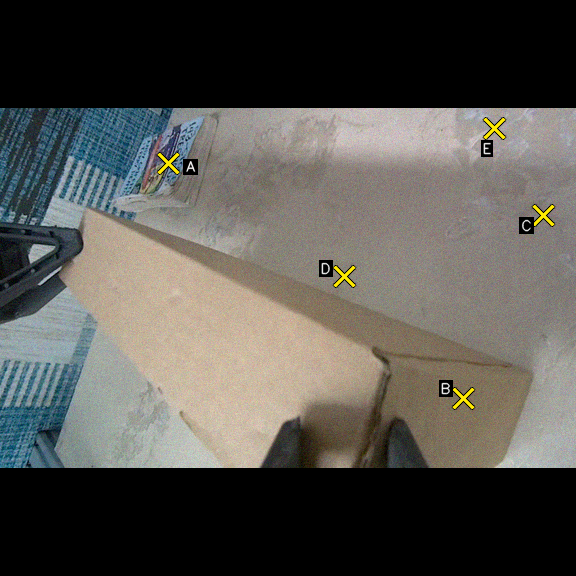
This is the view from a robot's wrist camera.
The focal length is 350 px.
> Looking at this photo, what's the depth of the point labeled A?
0.55 m
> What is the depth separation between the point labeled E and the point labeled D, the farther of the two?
0.07 m
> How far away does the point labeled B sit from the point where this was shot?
0.13 m
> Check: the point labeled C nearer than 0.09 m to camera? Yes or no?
no
